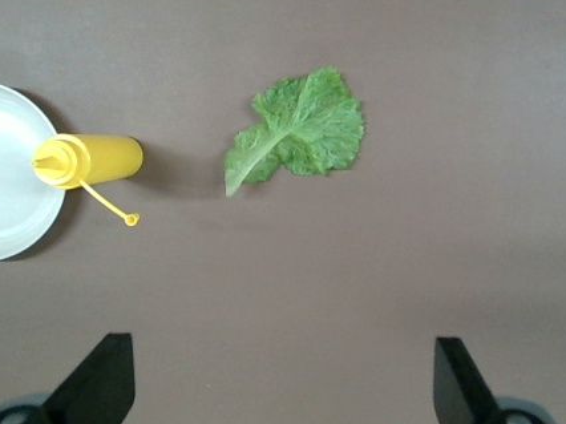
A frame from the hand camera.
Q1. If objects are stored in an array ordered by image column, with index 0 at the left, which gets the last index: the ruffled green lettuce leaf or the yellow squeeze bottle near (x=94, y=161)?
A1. the ruffled green lettuce leaf

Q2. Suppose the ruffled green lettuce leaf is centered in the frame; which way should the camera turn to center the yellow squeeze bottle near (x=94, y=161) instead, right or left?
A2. left

